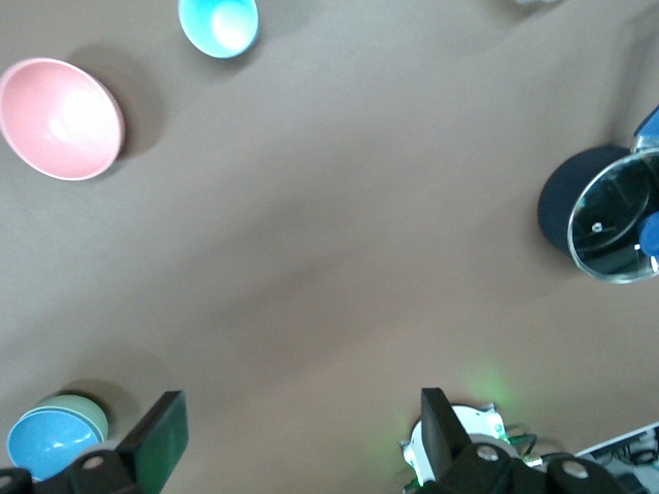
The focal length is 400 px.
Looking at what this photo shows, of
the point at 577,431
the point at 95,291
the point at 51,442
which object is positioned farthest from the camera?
the point at 577,431

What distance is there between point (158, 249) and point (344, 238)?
0.886 ft

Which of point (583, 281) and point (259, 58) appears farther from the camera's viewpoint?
point (583, 281)

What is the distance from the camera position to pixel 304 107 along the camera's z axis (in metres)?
0.502

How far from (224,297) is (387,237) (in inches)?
10.34

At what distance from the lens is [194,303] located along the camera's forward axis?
611 mm

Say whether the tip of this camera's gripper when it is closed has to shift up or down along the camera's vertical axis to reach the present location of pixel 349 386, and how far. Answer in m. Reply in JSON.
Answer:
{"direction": "down", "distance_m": 0.177}

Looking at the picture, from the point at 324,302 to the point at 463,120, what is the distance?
0.323 metres

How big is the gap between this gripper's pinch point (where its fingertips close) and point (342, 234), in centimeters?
41.4

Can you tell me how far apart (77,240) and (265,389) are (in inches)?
14.74

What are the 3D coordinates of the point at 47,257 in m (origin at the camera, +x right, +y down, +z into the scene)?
(-0.416, 0.013, 0.577)

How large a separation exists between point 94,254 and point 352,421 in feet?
1.666

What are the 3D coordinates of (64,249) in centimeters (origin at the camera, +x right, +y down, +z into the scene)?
(-38.8, 0.1, 57.3)

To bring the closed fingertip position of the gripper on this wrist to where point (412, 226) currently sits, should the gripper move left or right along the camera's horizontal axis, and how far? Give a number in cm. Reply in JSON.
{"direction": "right", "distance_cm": 12.5}

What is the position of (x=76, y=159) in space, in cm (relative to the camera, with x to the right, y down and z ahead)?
(-32.8, -11.5, 50.8)

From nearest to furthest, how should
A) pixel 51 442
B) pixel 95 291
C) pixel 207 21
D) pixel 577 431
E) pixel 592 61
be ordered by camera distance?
pixel 207 21 < pixel 592 61 < pixel 95 291 < pixel 51 442 < pixel 577 431

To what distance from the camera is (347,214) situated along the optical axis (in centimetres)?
55.8

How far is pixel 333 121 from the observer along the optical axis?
509 millimetres

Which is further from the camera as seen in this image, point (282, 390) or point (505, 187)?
point (282, 390)

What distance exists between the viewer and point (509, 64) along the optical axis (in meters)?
0.485

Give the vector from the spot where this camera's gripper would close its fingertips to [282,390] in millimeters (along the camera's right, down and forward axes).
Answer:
(-74, 184, 520)

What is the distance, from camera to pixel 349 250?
1.902 ft

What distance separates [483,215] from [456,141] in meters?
0.114

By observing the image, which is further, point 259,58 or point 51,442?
point 51,442

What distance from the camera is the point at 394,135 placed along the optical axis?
1.695ft

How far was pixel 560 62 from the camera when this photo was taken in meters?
0.485

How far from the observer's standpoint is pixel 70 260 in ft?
1.903
